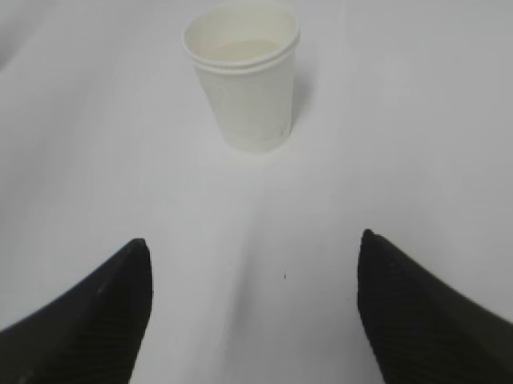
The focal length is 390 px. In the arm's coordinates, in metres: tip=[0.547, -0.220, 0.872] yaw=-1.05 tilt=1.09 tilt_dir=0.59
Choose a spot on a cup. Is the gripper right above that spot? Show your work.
Cup: pixel (241, 44)
Spot straight below the gripper: (277, 350)
Offset right in the picture: about -0.012 m
Offset up in the picture: about 0.189 m
Picture right, in the arm's axes = (cos(yaw), sin(yaw)) = (cos(-1.05), sin(-1.05)) = (0.498, -0.867)
Picture up, in the arm's axes = (-sin(yaw), cos(yaw)) = (0.867, 0.498)
Move = offset right * picture right + offset up * picture up = -0.012 * (0.498, -0.867) + 0.189 * (0.867, 0.498) = (0.158, 0.105) m
New position = tip + move = (0.547, -0.220) + (0.158, 0.105) = (0.705, -0.115) m
Distance to move = sqrt(0.158^2 + 0.105^2) = 0.190 m
Lined up (within 0.02 m)? 0.190 >= 0.02, so no
